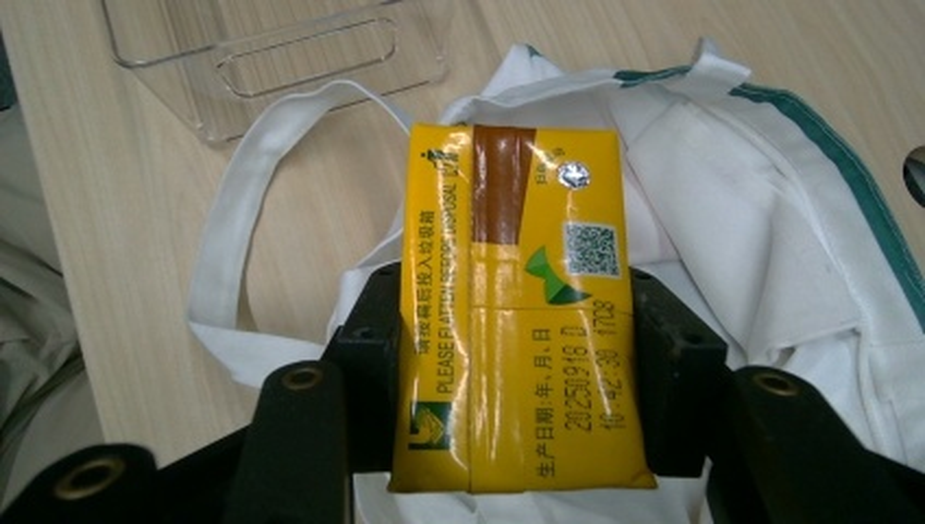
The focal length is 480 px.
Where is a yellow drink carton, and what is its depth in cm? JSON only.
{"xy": [513, 317], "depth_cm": 7.9}
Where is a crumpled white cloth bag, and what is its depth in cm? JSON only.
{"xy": [751, 219], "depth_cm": 24.5}
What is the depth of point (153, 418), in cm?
23.6
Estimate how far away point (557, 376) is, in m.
0.077
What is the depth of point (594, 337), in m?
0.079
